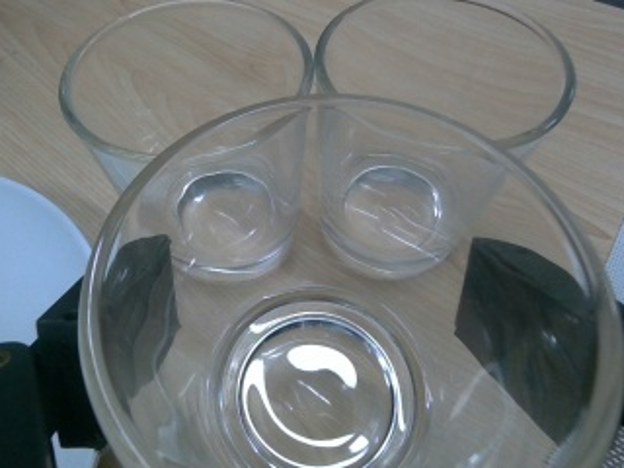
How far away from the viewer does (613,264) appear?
0.619 feet

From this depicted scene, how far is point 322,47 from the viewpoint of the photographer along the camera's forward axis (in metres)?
0.127

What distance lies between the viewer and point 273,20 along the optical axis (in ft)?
0.432

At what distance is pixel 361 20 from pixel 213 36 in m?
0.051

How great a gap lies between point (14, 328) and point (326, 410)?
0.399 feet

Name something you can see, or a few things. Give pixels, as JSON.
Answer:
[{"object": "clear drinking glass", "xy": [351, 293]}]

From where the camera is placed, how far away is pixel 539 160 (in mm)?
219

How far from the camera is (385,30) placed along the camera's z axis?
0.486ft

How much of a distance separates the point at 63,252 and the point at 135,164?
0.303 ft

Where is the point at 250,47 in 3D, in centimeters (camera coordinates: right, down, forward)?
(-2.1, -6.4, 14.4)

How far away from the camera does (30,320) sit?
155mm

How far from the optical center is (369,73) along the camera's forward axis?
6.09 inches

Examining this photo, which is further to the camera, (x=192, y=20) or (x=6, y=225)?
(x=6, y=225)

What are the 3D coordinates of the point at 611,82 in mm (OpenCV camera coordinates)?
(169, -86, 252)

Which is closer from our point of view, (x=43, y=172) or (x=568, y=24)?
(x=43, y=172)

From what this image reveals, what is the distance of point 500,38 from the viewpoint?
142 mm

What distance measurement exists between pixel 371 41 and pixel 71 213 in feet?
0.501

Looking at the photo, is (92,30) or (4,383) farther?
(92,30)
